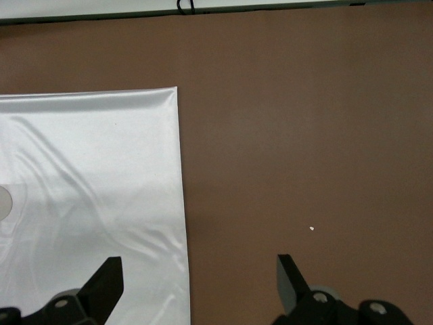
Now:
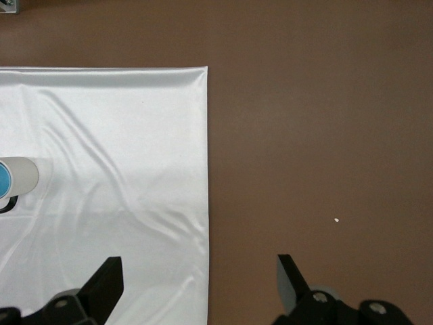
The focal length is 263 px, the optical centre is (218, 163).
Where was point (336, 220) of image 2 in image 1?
[311, 228]
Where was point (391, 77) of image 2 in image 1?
[351, 89]
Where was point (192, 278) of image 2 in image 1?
[173, 296]
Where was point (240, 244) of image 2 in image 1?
[219, 259]
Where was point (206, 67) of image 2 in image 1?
[175, 87]
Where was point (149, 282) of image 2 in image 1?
[130, 303]
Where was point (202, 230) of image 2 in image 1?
[180, 247]
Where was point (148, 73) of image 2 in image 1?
[119, 95]
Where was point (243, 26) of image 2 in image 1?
[209, 47]
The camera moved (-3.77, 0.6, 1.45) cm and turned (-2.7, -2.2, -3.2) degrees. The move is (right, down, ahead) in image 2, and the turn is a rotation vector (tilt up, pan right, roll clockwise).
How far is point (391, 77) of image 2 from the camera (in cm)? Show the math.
In image 1: (351, 89)
Lens distortion: small
With the camera's turn undone = (351, 89) rotated by (2.7, 2.2, 3.2) degrees = (370, 82)
Shift in x = 370 - 391 = -21 px
Pixels from centre = 370 - 218 = 152 px
Depth = (focal length · move right - pixels from centre · move ahead) / shift = (263 · (-3.77) - 152 · 1.45) / (-21) = (-991.51 - 220.4) / (-21) = -1211.91 / (-21) = 57.7 cm
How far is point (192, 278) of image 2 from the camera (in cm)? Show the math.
In image 1: (173, 296)
Lens distortion: small
With the camera's turn undone = (173, 296) rotated by (2.7, 2.2, 3.2) degrees = (177, 278)
Shift in x = 177 - 192 = -15 px
Pixels from centre = 177 - 218 = -41 px
Depth = (focal length · move right - pixels from centre · move ahead) / shift = (263 · (-3.77) - (-41) · 1.45) / (-15) = (-991.51 - (-59.45)) / (-15) = -932.06 / (-15) = 62.1 cm
